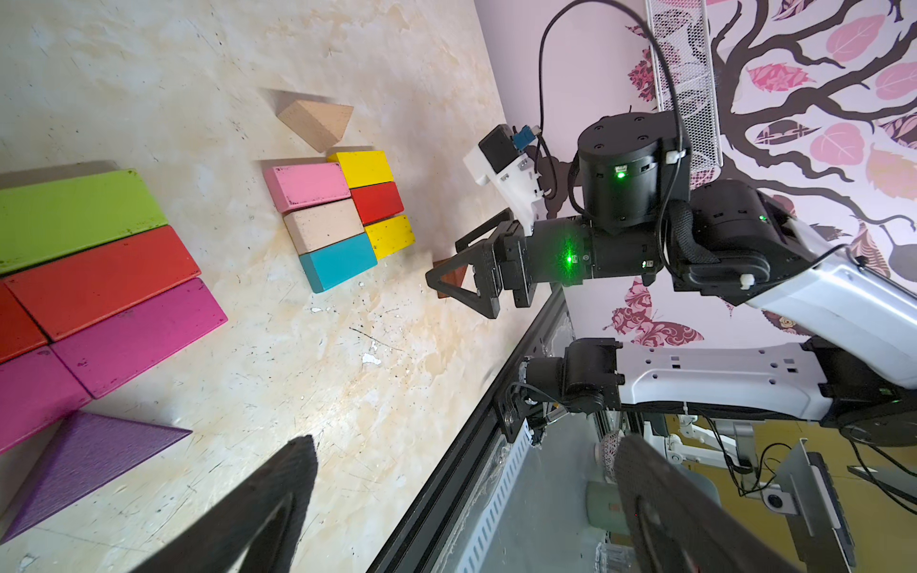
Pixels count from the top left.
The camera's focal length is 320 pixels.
finger-to-teal wooden block at (335, 263) gap: 200 mm
fingertip-to-purple triangle at (97, 446) lateral offset: left by 151 mm
the tan triangle at (316, 120) left-right offset from the jaws: left by 112 mm
the magenta block at (112, 351) offset from gripper (L/R): left by 163 mm
